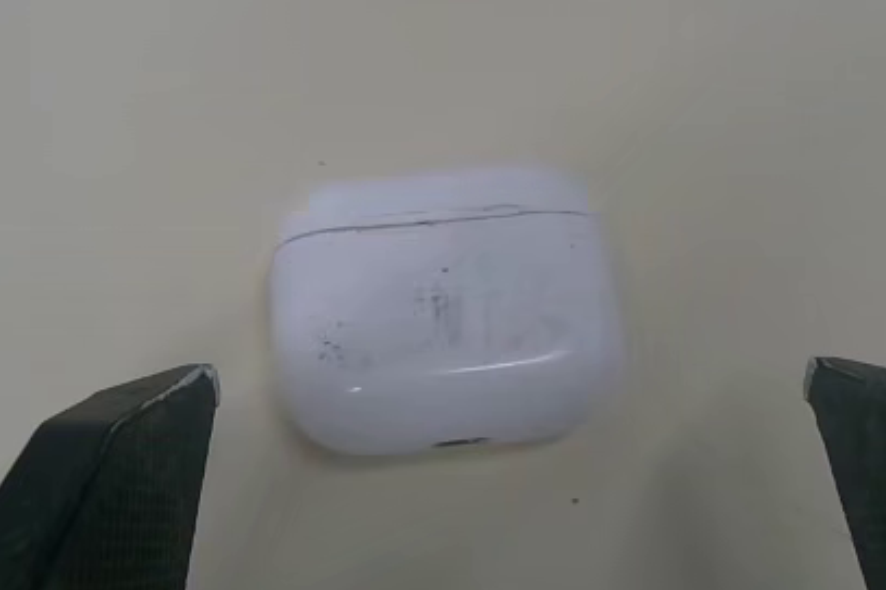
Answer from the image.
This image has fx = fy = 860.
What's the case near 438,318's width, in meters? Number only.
0.044
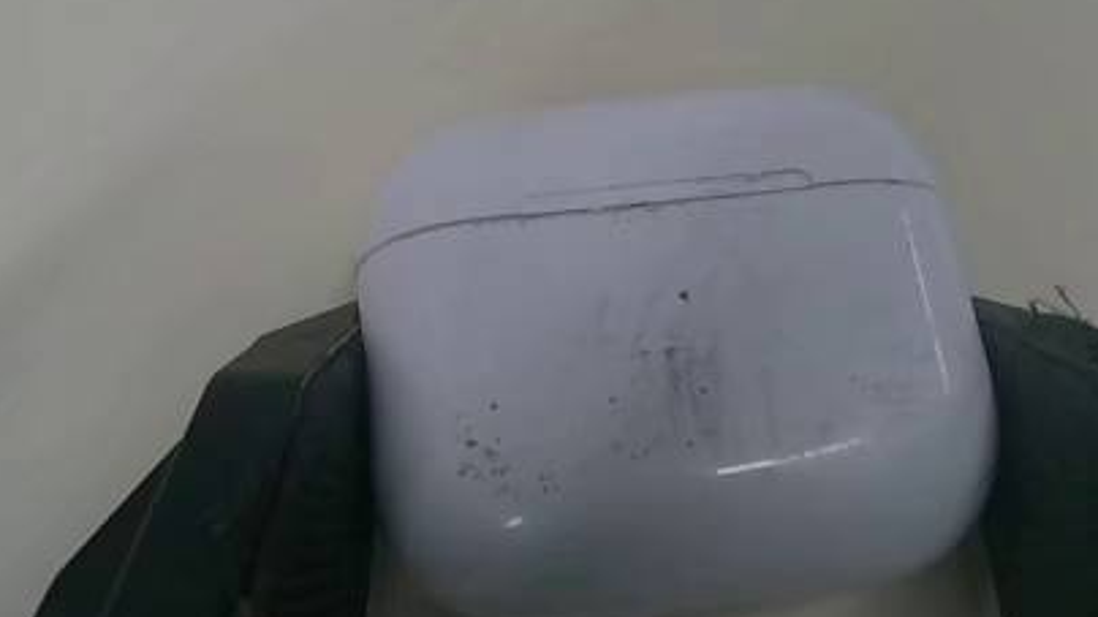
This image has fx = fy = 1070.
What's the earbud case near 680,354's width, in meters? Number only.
0.048
